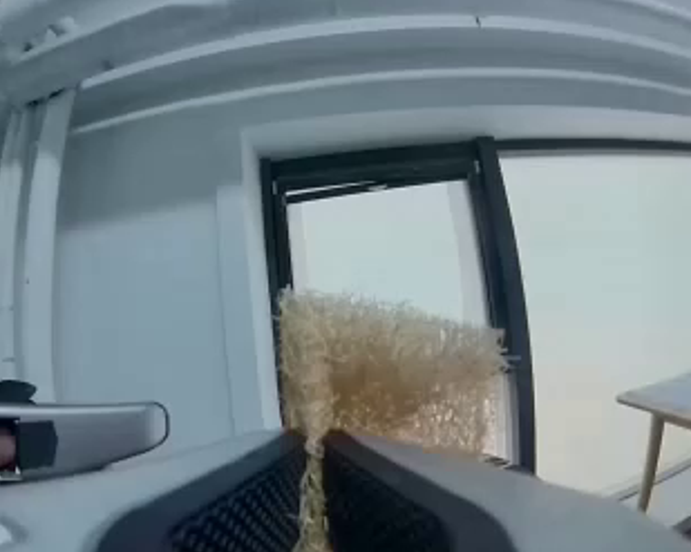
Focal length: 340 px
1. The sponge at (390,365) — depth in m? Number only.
0.11
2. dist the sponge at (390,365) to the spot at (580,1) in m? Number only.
1.42
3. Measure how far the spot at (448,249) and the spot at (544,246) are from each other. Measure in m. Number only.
0.44
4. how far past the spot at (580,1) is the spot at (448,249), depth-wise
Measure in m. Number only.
0.59
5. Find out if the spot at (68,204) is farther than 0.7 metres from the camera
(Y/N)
Y
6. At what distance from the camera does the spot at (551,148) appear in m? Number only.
1.42
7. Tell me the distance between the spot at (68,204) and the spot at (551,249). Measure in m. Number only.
2.00
